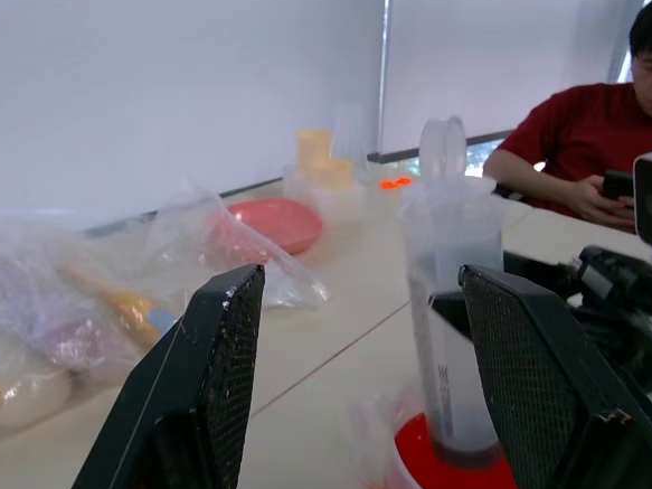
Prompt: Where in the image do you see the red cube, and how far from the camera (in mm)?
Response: I can't answer that: there isn't a red cube in the photo.

